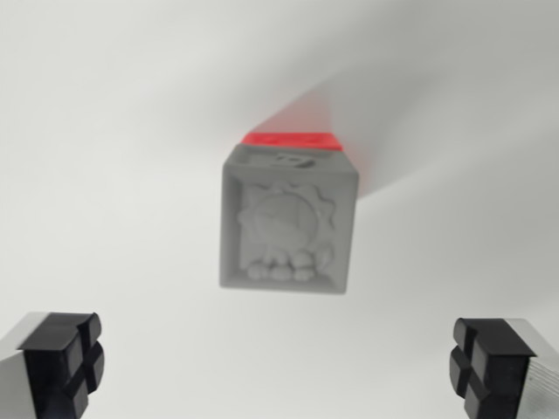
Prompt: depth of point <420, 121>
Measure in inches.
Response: approx. 10.8 inches

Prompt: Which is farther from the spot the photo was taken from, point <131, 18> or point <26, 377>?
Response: point <131, 18>

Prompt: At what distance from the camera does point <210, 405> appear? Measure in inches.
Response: approx. 13.2 inches

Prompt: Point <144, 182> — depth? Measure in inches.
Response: approx. 11.3 inches

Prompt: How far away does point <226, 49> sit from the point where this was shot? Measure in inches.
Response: approx. 10.3 inches

